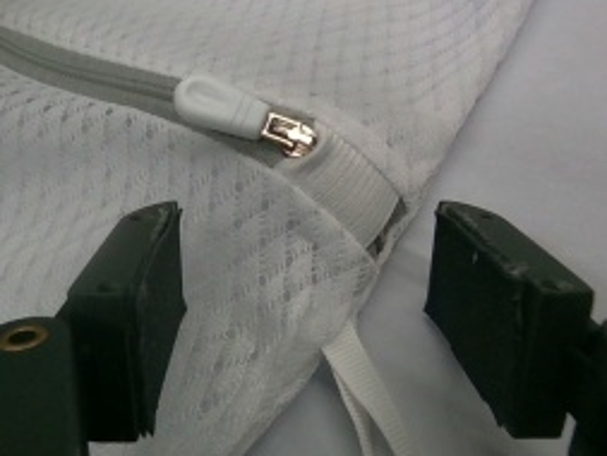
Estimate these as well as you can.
[INFO] point column 593, row 162 z distance from camera (centimetres): 11.7
[INFO] point column 334, row 265 depth (from camera) (centimetres): 9.6
[INFO] distance between point column 332, row 368 and point column 370, row 303 (centimetres): 1.5
[INFO] depth of point column 332, row 368 (centimetres): 9.2
[INFO] d(point column 593, row 162, point column 334, row 265) (centimetres): 6.5
